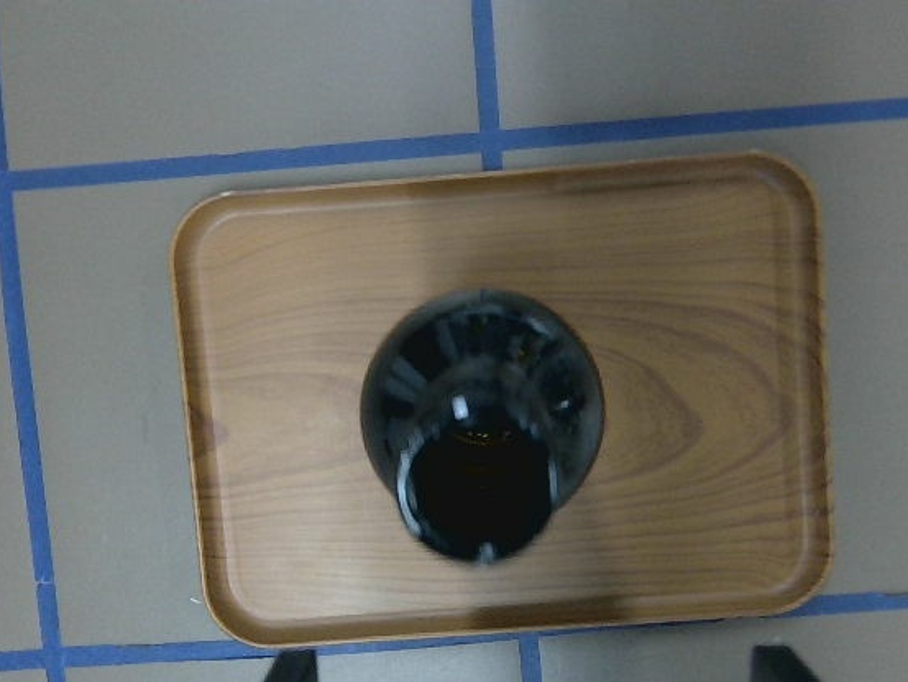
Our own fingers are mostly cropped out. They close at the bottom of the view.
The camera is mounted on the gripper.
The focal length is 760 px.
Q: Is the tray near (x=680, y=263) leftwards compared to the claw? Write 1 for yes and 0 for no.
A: 0
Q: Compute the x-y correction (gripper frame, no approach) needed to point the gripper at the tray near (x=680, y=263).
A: right: 3.5 inches, then up: 3.9 inches
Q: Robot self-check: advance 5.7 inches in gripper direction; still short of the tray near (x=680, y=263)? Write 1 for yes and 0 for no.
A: 1
